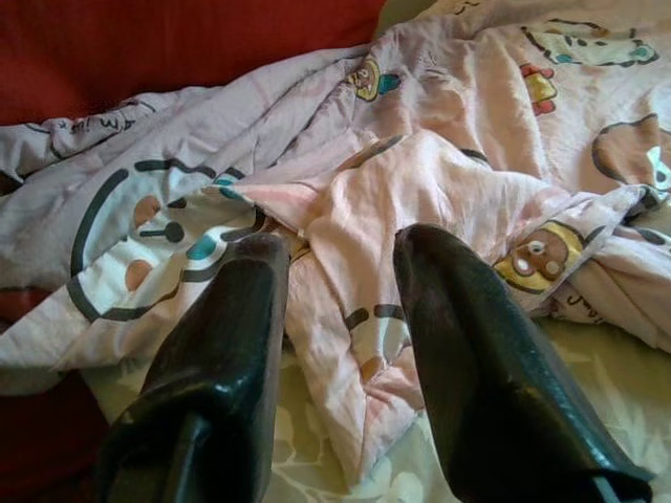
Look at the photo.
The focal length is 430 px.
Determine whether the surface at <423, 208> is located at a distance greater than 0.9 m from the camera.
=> nope
